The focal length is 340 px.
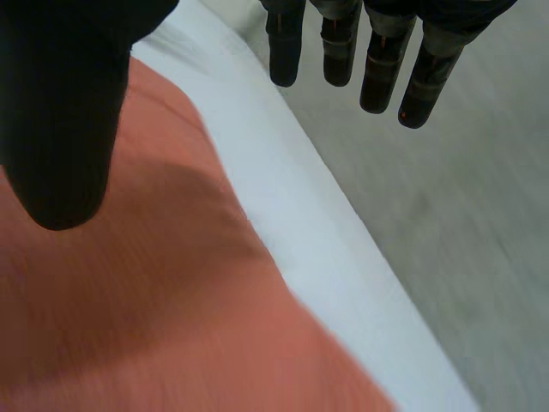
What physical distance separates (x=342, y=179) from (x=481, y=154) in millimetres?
240

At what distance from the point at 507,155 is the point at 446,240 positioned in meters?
0.163

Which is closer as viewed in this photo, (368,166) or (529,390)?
(529,390)

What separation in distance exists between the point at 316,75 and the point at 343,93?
0.086 metres

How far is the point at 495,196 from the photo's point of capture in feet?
1.741

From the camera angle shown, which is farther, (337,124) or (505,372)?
(337,124)

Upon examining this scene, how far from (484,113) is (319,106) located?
0.307m

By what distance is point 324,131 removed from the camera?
0.709 meters

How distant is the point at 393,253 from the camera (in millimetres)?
603

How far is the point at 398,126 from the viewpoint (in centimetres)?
62.7

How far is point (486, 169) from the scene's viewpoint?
0.541m

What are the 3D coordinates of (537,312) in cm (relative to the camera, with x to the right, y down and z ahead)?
(38.5, 15.8, 48.5)

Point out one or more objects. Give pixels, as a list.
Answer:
- cloth (153,300)

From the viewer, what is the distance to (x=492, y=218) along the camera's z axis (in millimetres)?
528

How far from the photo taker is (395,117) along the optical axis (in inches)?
24.89

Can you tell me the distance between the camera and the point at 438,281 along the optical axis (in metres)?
0.558

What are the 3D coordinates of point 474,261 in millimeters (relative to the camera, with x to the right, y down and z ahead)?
(324, 93, 534)
